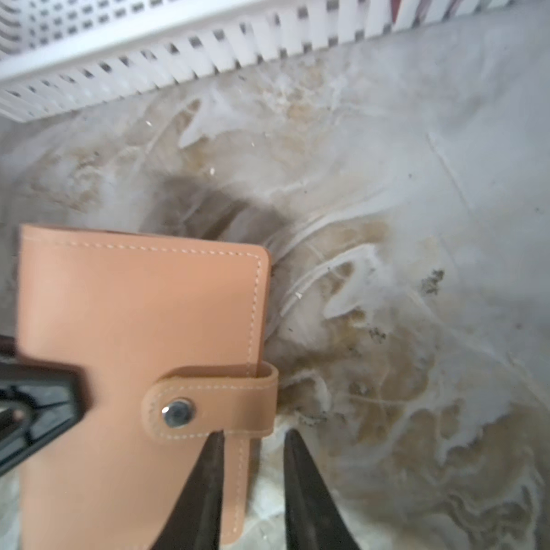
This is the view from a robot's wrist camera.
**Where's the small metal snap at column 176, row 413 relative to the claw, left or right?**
Left, as far as I can tell.

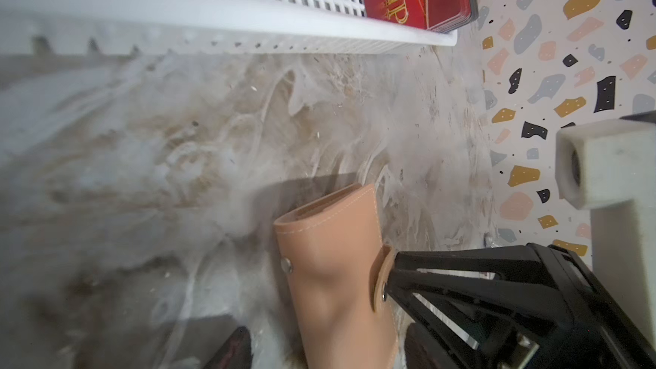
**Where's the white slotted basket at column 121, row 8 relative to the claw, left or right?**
Left, as far as I can tell.

